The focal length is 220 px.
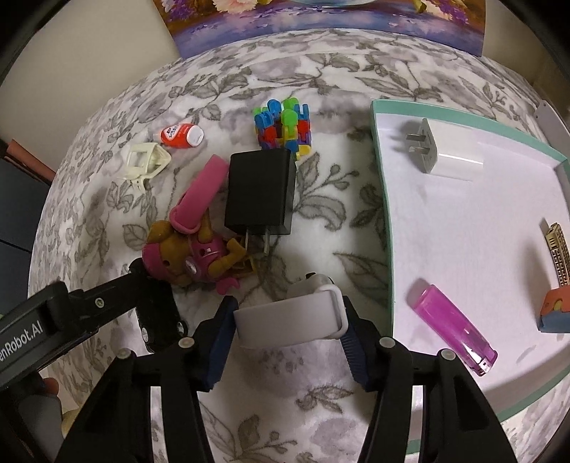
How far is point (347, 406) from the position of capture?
0.105 metres

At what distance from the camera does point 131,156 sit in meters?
0.181

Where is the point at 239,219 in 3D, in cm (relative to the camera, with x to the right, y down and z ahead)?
(-2.6, -1.5, 12.5)

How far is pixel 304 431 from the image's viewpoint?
105 millimetres

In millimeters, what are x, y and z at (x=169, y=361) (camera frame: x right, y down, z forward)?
(-41, 41, 62)

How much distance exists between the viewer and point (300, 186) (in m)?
0.150

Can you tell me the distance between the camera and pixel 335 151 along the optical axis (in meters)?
0.152

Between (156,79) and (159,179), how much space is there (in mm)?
316

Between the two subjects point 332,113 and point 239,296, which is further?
point 332,113

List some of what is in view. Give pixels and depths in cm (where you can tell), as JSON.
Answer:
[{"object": "teal-rimmed box", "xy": [439, 237], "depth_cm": 11.7}, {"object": "black charger", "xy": [262, 192], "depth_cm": 12.6}, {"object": "floral blanket", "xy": [321, 221], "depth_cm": 14.0}, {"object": "white charger", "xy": [442, 155], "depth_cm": 10.4}, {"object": "white watch band", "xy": [290, 321]}]

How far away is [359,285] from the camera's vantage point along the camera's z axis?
0.410 ft

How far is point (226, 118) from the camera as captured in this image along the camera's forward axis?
0.619ft

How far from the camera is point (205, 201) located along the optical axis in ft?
0.391

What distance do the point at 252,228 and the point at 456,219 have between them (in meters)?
0.138

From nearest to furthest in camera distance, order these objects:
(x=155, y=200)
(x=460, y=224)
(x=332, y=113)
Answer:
(x=460, y=224)
(x=332, y=113)
(x=155, y=200)

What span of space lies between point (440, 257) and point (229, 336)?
0.132 metres

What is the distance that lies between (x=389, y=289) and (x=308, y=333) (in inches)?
1.93

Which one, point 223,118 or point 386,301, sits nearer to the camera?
point 386,301
